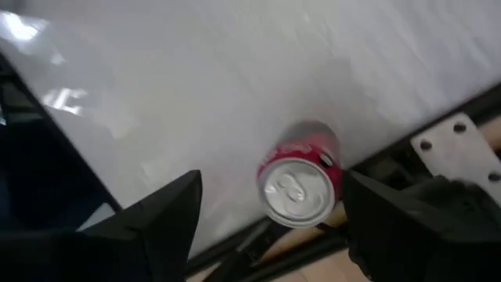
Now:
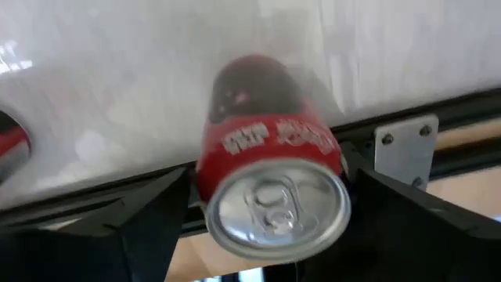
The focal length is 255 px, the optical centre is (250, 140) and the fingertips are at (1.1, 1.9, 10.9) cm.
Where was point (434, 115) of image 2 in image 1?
[461, 113]
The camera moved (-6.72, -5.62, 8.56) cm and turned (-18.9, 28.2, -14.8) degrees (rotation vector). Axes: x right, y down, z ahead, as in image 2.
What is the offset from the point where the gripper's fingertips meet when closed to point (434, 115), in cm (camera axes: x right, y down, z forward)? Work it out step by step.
Same point in image 1: (461, 113)
Lens distortion: small
Without the rotation = (461, 113) rotated by (18.9, -28.2, 14.8) degrees = (317, 71)
Parallax in x = 317 − 434 = -117 px
Pixels from centre = 317 − 250 = 67 px
Depth = (focal length × move right − pixels from centre × move ahead) / parallax = (255 × (-6.72) − 67 × 8.56) / (-117) = (-1713.6 − 573.52) / (-117) = -2287.12 / (-117) = 19.5 cm
Right of the camera ≈ 14.2 cm
Down from the camera ≈ -2.0 cm
Offset = (right, down, depth) − fingertips = (14.2, -2.0, 19.5) − (1.1, 1.9, 10.9) = (13.1, -3.9, 8.6) cm
Would the fingertips close on that exact spot? no
